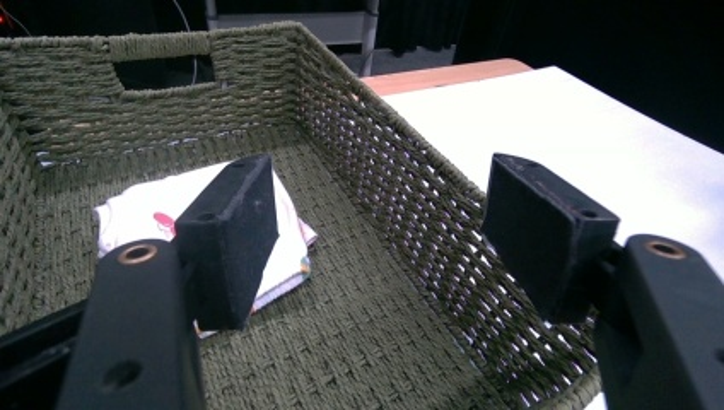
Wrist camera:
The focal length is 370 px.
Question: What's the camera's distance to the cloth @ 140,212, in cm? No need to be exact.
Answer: 28 centimetres.

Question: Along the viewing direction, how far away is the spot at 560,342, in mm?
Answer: 191 millimetres.

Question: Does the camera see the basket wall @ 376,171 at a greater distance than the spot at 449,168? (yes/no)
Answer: Yes.

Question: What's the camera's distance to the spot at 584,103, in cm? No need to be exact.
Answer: 61 centimetres.

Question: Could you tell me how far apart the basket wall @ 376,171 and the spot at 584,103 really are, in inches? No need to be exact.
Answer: 19 inches.

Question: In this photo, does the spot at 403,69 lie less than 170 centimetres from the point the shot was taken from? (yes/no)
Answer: No.

